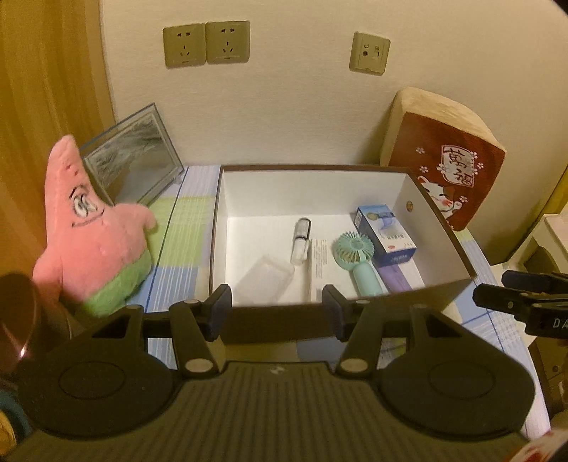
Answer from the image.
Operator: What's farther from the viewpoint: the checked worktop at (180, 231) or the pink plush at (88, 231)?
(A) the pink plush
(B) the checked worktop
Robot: B
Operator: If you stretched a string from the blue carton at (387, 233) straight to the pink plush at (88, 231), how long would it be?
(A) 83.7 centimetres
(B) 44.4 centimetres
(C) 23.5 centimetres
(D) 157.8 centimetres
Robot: B
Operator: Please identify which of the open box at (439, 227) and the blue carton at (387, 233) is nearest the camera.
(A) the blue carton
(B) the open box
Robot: B
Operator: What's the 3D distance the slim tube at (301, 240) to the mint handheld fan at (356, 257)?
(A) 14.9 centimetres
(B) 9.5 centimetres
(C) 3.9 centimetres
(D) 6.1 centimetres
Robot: B
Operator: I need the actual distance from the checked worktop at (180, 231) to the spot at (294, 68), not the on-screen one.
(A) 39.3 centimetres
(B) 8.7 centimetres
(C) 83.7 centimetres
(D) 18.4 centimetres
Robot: A
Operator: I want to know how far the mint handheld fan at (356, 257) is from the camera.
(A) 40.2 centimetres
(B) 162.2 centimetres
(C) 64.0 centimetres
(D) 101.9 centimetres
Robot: A
